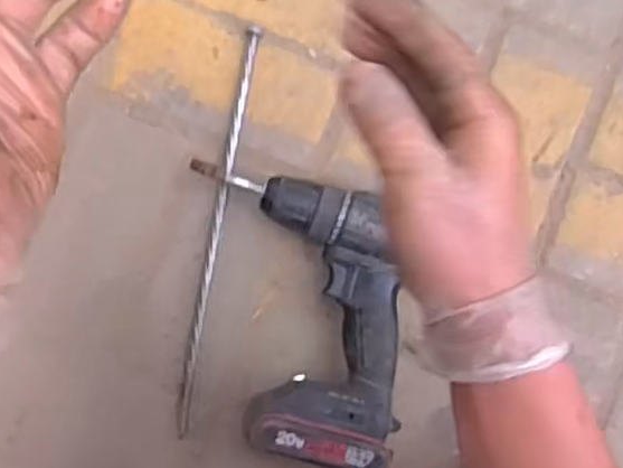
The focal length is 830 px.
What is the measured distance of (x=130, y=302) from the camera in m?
0.678

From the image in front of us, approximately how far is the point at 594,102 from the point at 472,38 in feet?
0.387

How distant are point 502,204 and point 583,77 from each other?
0.431 meters

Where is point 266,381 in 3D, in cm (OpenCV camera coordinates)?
(-3.6, 11.8, 66.9)

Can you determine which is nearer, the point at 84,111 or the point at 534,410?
the point at 534,410

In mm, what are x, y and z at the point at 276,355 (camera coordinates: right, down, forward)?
(-28, 98, 669)

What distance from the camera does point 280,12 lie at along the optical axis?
0.687 m

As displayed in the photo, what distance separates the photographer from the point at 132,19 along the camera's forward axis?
0.685m

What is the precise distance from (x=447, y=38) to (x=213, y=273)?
0.382 m

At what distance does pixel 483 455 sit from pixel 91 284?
417mm

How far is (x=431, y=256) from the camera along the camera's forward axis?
0.321 meters

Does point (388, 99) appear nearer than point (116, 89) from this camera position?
Yes

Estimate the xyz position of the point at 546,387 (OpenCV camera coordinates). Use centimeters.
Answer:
(9.5, 6.2, 33.3)

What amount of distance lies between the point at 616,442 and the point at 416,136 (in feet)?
1.643

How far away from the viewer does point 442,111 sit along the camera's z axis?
0.333m

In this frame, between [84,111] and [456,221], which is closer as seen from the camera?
[456,221]

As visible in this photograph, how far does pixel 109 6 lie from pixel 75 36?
0.016 metres

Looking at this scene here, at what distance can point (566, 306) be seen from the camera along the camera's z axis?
0.692 meters

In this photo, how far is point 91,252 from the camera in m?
0.678

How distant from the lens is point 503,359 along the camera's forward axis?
0.330 meters

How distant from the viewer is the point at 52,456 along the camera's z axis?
664mm
